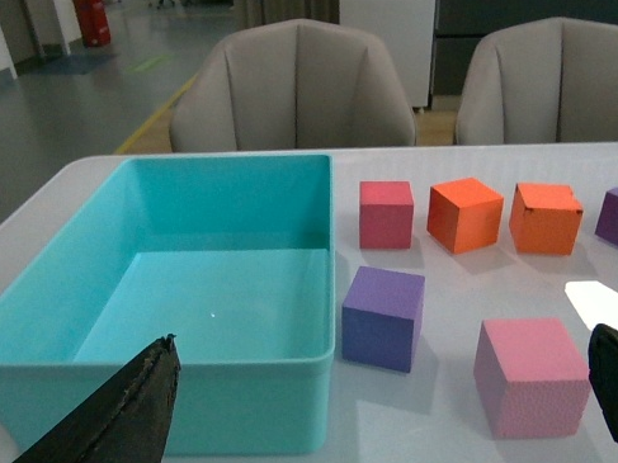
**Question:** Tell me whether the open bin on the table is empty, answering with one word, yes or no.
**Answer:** yes

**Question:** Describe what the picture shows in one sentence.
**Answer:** An empty teal bin sits on a light table beside several red, orange, purple and pink cubes, with grey chairs behind the table and dark gripper tips at the photo's edges.

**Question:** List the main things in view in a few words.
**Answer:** teal bin, colored cubes, table, grey chairs, black gripper tips

**Question:** Check whether the distance from the camera to the purple cube at 382,316 exceeds 90 cm. Yes or no?
**Answer:** No.

**Question:** What's the depth of the spot at 236,421 in this frame? A rough figure will do.
**Answer:** 33 cm.

**Question:** Which is farther out, the spot at 405,374 or the spot at 321,251?
**Answer:** The spot at 321,251.

